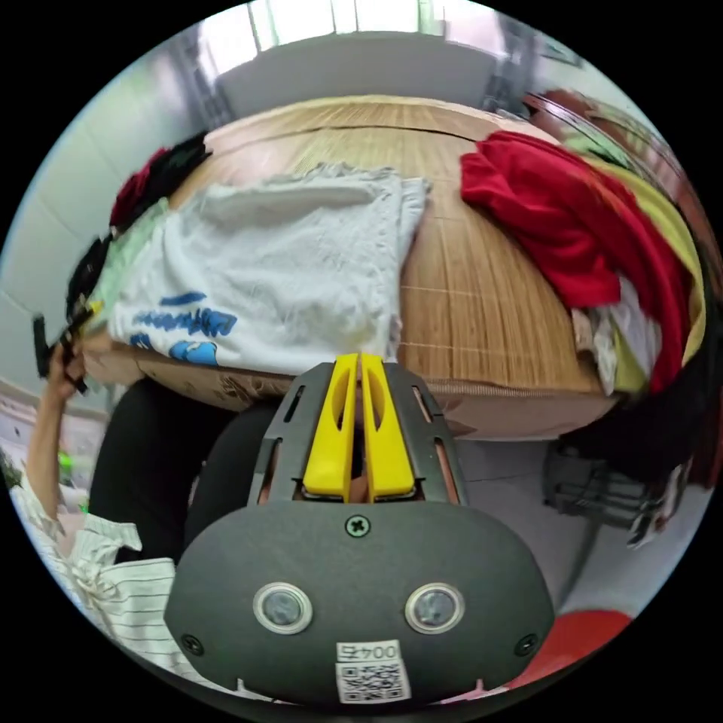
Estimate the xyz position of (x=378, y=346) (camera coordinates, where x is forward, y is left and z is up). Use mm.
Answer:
(238, -21, 24)

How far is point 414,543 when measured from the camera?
1.61 inches

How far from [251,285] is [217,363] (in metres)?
0.135

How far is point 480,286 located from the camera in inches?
11.18

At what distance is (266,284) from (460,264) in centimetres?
31.2

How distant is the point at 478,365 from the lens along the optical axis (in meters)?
0.252

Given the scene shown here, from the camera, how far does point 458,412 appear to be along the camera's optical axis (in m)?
0.285

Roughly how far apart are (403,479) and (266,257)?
1.250 ft

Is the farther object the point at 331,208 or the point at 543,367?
the point at 331,208

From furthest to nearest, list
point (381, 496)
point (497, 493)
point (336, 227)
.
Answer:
1. point (497, 493)
2. point (336, 227)
3. point (381, 496)

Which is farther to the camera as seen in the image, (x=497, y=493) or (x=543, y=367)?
(x=497, y=493)

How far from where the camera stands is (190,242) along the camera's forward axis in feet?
1.202

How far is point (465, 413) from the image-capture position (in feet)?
0.943

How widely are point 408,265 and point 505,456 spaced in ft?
3.639

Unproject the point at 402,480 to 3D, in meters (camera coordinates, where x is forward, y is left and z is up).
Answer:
(0.061, -0.014, -0.036)

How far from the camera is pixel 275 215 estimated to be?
1.137 feet

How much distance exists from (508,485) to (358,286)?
121.5 centimetres

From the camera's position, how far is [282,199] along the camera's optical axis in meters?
0.350

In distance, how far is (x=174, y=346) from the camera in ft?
0.909

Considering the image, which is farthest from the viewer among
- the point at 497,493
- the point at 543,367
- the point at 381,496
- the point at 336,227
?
the point at 497,493

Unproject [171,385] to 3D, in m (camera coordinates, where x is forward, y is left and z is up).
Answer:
(0.355, 0.419, -0.041)

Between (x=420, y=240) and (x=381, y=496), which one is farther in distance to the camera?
(x=420, y=240)

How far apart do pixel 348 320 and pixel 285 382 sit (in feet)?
0.371
